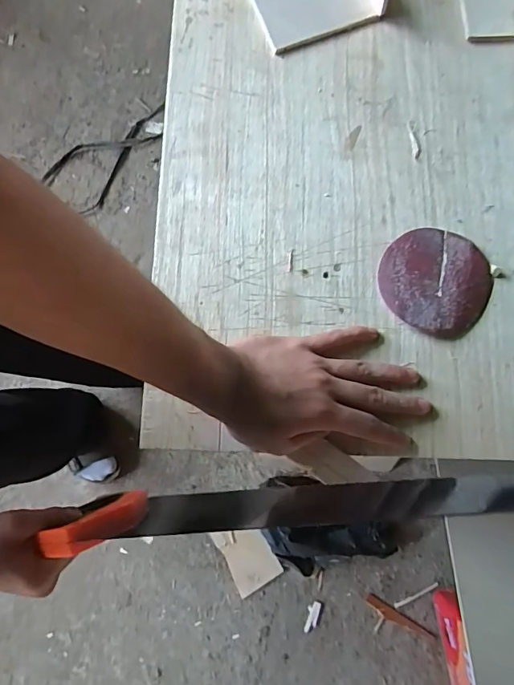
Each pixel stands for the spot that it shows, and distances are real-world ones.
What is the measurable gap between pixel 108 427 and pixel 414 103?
94.4cm

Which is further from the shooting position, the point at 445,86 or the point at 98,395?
the point at 98,395

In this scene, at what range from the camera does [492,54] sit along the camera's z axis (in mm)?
450

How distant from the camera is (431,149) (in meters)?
0.428

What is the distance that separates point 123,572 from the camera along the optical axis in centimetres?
106.0

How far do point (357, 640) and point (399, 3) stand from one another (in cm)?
116.5

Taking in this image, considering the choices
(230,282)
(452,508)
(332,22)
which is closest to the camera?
(230,282)

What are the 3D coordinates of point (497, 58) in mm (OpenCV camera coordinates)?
(238, -281, 449)

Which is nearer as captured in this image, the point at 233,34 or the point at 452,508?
the point at 233,34

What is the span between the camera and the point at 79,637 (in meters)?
1.033

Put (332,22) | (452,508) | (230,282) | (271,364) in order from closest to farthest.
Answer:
(271,364), (230,282), (332,22), (452,508)

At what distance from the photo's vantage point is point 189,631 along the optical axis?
3.380 feet

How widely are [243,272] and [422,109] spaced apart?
23.6 cm

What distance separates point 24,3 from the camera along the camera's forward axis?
138.9cm

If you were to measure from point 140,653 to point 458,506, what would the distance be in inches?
31.19

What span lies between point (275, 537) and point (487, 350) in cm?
76.3

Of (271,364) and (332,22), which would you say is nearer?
(271,364)

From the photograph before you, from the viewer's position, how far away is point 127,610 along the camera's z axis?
104.5 centimetres

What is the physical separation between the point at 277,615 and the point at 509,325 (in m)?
0.922

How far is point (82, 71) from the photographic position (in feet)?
4.457

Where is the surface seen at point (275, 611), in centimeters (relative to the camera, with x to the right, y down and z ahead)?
(4.3, 61.5, 103.8)

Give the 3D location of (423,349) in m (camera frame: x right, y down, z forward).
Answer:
(0.143, 0.006, 0.391)

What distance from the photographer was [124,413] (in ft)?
3.775
